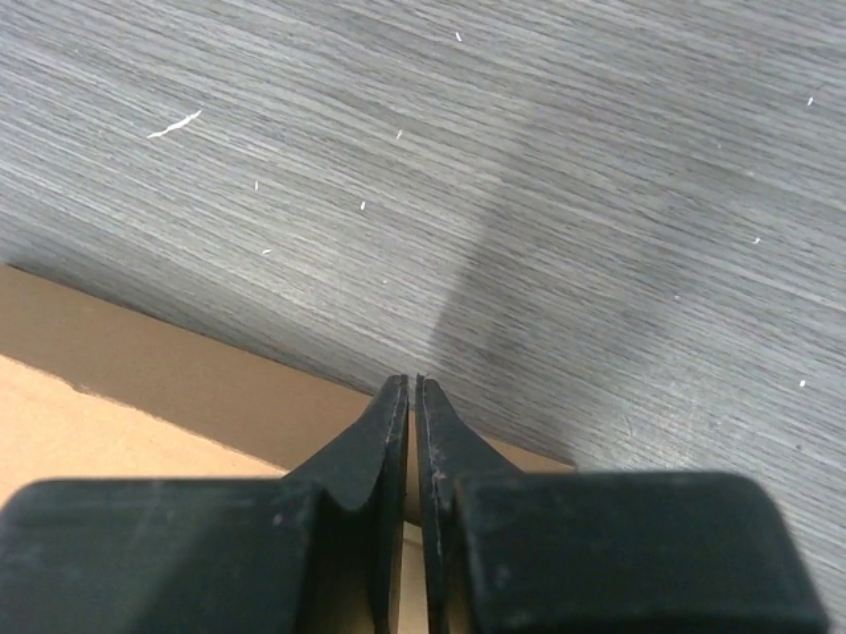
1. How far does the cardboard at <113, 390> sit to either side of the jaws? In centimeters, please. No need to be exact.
9 cm left
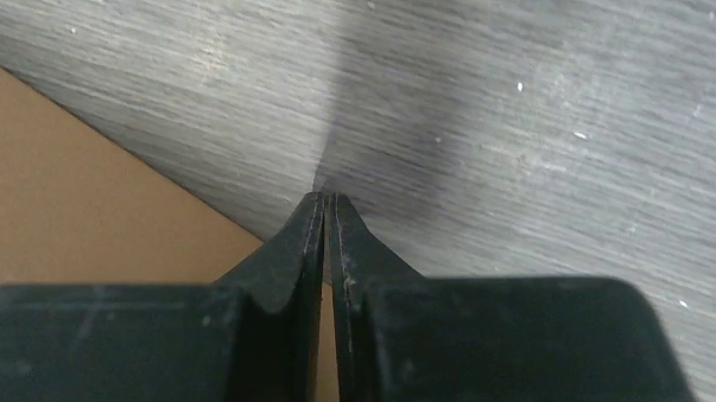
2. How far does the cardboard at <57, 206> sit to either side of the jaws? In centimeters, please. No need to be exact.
7 cm left
